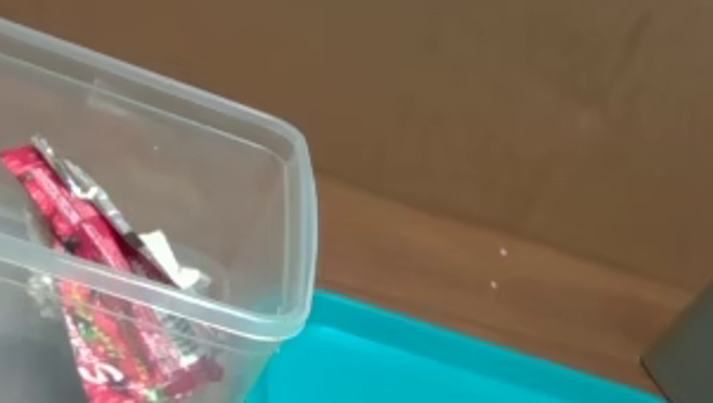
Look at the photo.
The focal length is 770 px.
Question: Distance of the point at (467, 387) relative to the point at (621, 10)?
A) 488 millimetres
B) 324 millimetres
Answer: B

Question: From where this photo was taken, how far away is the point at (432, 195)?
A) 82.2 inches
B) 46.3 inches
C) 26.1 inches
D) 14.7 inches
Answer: C

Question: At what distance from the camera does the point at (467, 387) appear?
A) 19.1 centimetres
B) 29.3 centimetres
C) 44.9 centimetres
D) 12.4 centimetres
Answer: C

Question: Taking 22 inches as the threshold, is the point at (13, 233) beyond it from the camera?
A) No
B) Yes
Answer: A

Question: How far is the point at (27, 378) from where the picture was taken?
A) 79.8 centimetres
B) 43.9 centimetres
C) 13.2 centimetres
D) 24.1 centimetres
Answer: D

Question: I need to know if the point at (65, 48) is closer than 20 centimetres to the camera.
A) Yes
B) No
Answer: B

